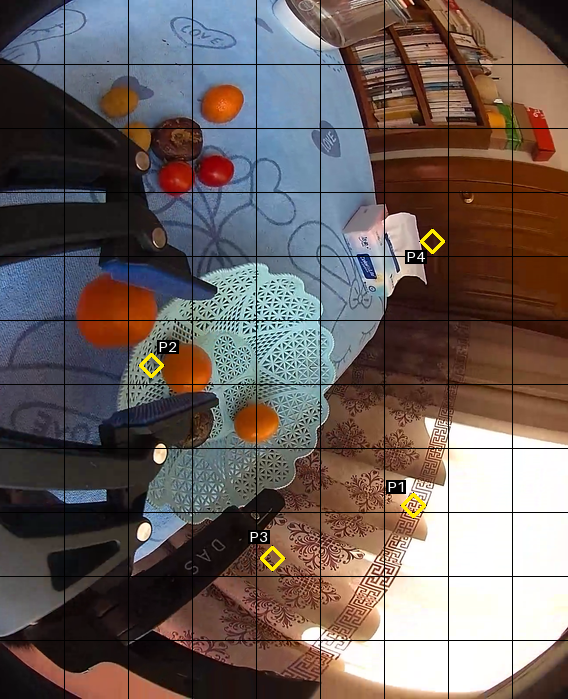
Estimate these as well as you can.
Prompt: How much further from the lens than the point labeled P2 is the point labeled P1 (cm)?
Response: 28.9 cm

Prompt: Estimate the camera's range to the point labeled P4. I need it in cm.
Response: 108.0 cm

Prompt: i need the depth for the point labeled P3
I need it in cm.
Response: 43.4 cm

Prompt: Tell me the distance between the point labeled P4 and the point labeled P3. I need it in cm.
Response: 137.8 cm

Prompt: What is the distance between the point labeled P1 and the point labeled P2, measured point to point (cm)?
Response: 58.7 cm

